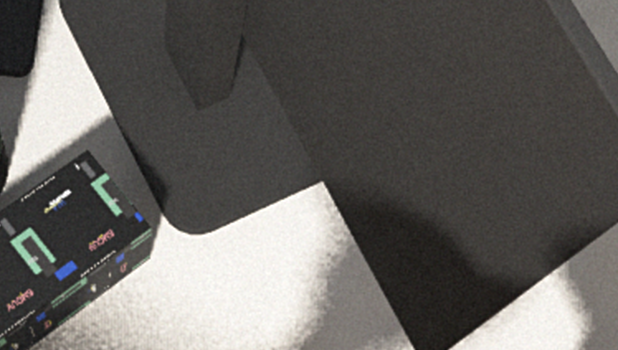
Could you figure out which of the box at (40,260) and the monitor at (366,66) is farther away?
(A) the box (B) the monitor
(A)
Depth reading at the spot at pixel (238,63)?
(A) 835 mm (B) 345 mm (C) 537 mm (D) 221 mm
(A)
Can you see whether the spot at pixel (10,324) or the spot at pixel (478,309) is farther from the camera?
(A) the spot at pixel (10,324) (B) the spot at pixel (478,309)
(A)
delta depth the spot at pixel (57,0) vs the spot at pixel (111,228)?
(A) 253 mm (B) 498 mm (C) 982 mm (D) 128 mm
(D)
Please determine how far apart the monitor at (366,66) and the box at (40,260) are.
(A) 257 mm (B) 542 mm (C) 2422 mm (D) 1146 mm
(A)
which is deeper the spot at pixel (266,156) or the spot at pixel (17,248)
(A) the spot at pixel (17,248) (B) the spot at pixel (266,156)
(B)
